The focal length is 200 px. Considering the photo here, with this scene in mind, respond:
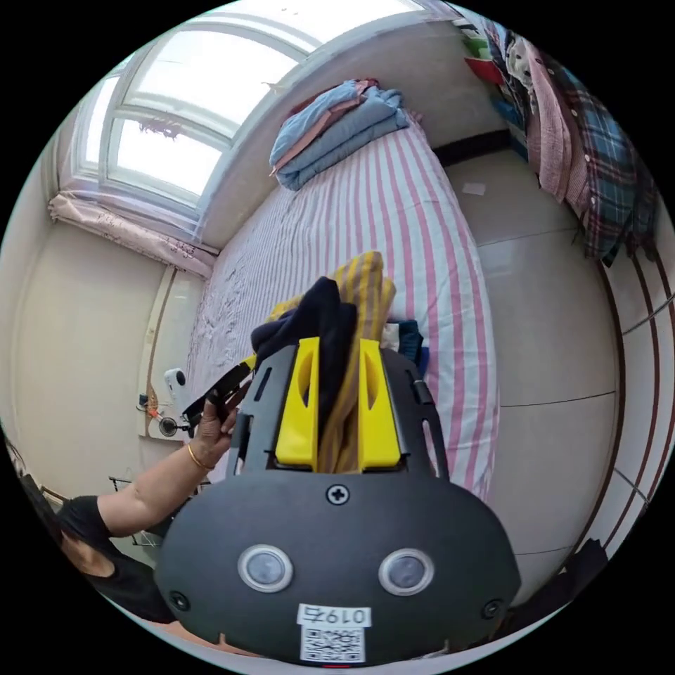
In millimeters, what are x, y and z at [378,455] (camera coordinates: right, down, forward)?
(13, 39, 60)

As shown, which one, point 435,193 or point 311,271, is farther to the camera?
point 311,271

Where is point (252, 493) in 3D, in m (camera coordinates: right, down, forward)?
(-0.025, 0.043, 0.042)

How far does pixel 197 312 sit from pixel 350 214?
2419mm

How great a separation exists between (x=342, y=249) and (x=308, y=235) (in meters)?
0.207

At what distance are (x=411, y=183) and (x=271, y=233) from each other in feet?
2.559

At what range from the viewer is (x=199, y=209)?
4.826 ft

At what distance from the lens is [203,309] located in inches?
72.68

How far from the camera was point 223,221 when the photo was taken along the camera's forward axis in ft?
5.060

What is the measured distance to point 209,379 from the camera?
4.019 ft

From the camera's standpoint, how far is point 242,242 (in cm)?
132.5

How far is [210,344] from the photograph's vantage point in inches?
54.16

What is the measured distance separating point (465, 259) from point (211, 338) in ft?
5.542

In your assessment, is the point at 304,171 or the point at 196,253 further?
the point at 196,253

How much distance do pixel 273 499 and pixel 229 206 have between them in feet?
6.844

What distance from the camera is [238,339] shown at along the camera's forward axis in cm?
88.4

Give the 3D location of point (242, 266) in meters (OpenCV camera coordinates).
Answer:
(-0.619, -0.485, 1.123)

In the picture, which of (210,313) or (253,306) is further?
(210,313)

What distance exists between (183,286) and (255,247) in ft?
5.843

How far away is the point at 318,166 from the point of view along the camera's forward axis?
0.669 m

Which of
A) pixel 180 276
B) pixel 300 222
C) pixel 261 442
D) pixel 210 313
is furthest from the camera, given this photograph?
pixel 180 276

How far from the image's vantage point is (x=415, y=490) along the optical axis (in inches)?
1.72

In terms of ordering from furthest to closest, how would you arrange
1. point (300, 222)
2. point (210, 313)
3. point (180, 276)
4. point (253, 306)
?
point (180, 276)
point (210, 313)
point (253, 306)
point (300, 222)
